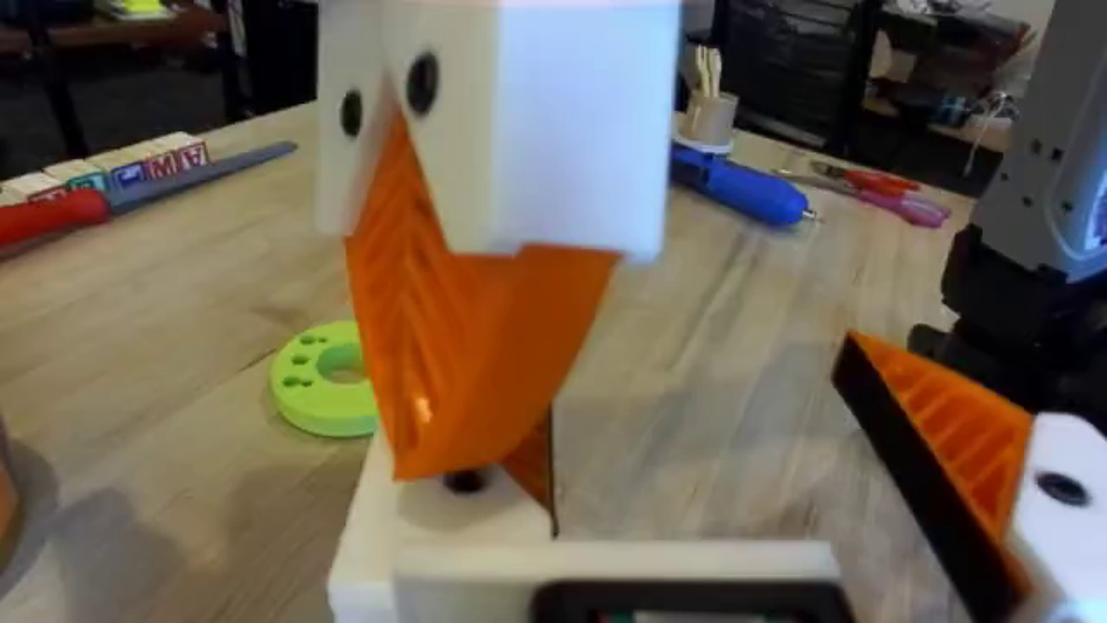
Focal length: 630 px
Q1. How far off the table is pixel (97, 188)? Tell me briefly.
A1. Its height is 1.7cm.

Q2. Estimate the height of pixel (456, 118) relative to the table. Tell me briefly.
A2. It's 25.3cm up.

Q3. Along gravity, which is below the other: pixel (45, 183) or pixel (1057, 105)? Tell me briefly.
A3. Pixel (45, 183) is lower.

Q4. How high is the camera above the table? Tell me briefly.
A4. It's 28.4cm up.

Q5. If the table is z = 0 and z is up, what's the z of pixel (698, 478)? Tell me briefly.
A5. Its height is 0.0cm.

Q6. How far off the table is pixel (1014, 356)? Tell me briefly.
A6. It's 8.5cm up.

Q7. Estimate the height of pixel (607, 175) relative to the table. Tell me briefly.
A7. Its height is 25.0cm.

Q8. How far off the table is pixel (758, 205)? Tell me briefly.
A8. It's 2.1cm up.

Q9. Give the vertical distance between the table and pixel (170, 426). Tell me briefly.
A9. It's 0.0cm up.

